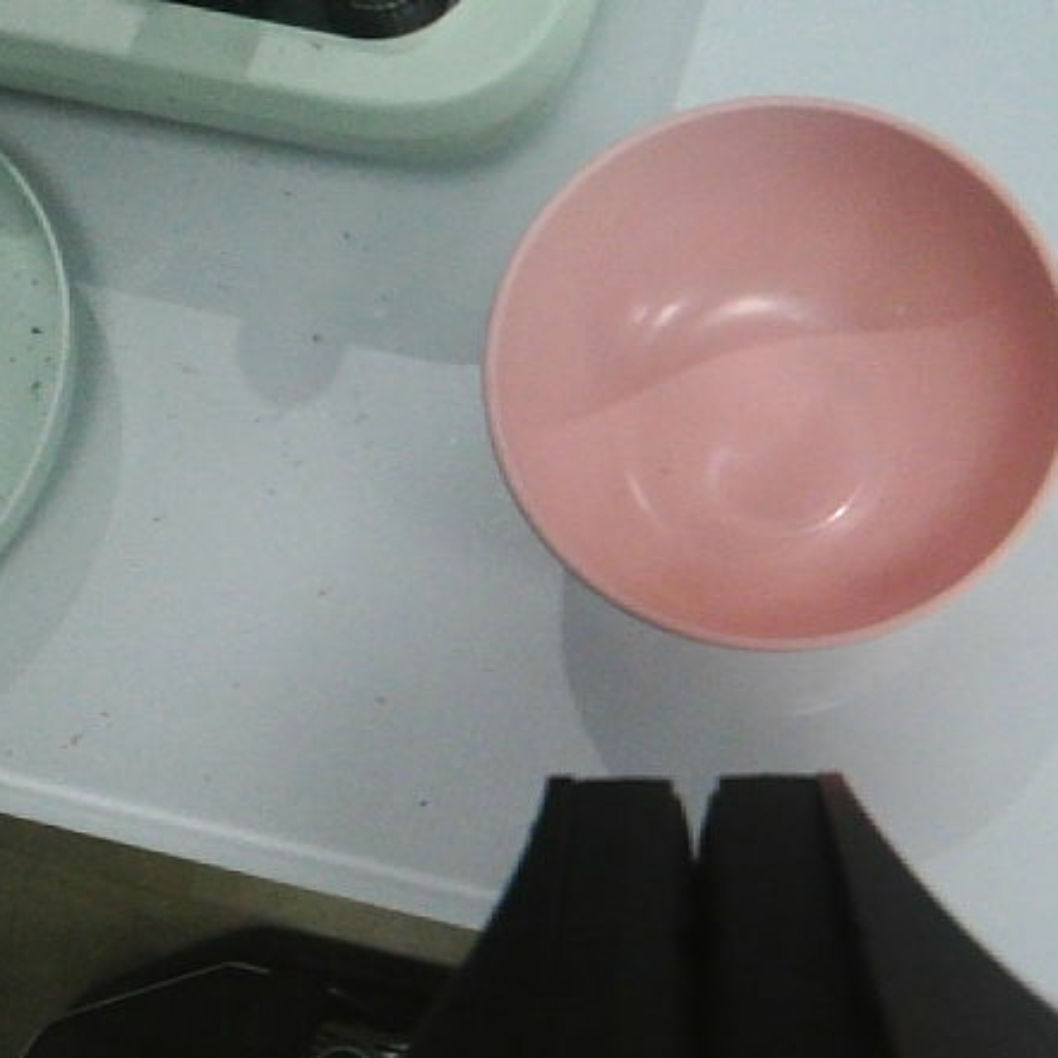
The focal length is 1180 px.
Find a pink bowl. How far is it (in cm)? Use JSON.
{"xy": [780, 361], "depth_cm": 31.9}
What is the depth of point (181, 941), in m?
1.00
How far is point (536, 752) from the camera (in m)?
0.31
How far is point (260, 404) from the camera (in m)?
0.34
